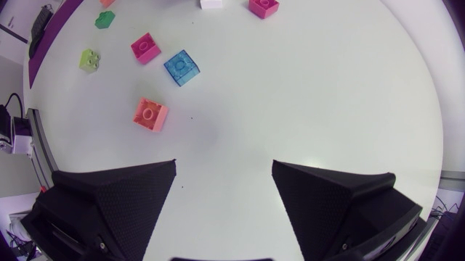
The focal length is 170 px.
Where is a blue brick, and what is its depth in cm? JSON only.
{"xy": [182, 67], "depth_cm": 18.0}
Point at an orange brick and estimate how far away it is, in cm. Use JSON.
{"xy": [150, 114], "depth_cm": 18.3}
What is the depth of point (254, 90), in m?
0.192
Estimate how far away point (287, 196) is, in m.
0.092
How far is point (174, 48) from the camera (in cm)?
20.2
